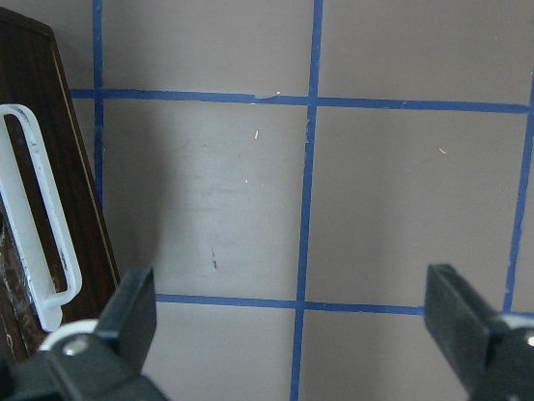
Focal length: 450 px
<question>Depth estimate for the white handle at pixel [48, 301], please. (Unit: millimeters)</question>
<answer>359 mm.</answer>
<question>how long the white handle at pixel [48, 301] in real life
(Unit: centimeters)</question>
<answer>16.2 cm.</answer>
